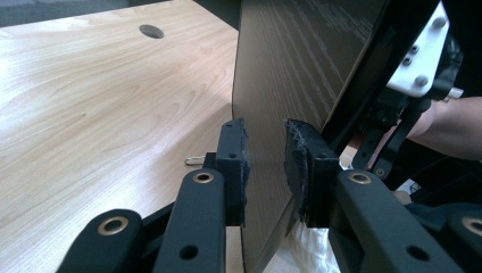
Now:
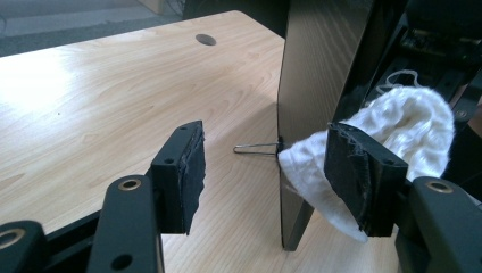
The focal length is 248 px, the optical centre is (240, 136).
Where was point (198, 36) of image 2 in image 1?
[142, 28]
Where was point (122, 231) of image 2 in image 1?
on the gripper
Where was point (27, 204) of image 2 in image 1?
out of view
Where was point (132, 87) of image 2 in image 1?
[56, 90]
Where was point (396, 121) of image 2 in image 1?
moved
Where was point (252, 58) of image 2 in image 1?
[205, 53]
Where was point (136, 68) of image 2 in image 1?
[63, 67]
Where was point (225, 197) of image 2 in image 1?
hidden
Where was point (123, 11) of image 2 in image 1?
out of view
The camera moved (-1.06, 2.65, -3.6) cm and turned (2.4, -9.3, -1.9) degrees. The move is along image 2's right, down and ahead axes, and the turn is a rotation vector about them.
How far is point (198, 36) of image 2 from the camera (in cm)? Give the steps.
Match in image 1: (142, 28)
Lens distortion: small
Without the rotation = (142, 28) rotated by (-2.4, 9.3, 1.9) degrees = (190, 43)
Shift in x = 190 - 198 = -8 px, too small to triangulate
Estimated depth ≈ 56.4 cm
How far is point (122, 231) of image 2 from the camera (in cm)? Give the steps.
Match in image 1: it moves with the camera, so can't triangulate
Estimated depth ≈ 5.3 cm
